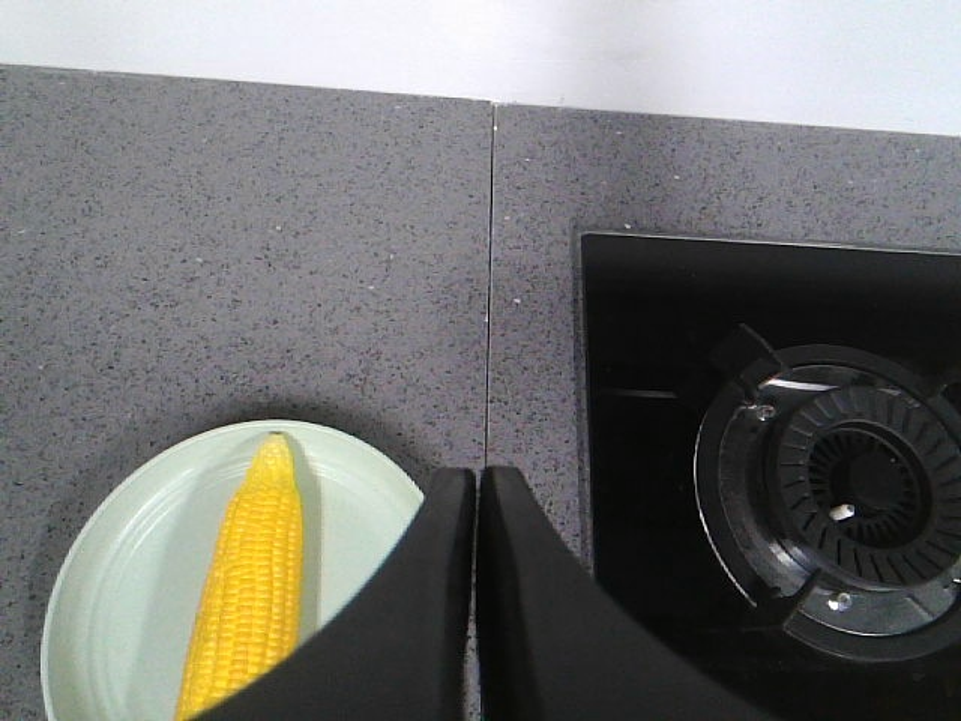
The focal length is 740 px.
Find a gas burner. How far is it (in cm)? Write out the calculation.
Position in the image: (829, 454)
Edge pixels: (828, 346), (828, 652)
Apparent size = 652 - 346 = 306 px
Real size ≈ 17.3 cm
Depth = focal length · real size / apparent size = 740 · 17.3 / 306 = 41.8 cm
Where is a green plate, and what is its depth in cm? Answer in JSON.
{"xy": [125, 597], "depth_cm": 37.0}
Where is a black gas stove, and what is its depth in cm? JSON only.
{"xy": [775, 383], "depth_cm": 43.5}
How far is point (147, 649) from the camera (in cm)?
36.2
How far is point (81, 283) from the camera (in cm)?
44.3
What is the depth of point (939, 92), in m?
0.512
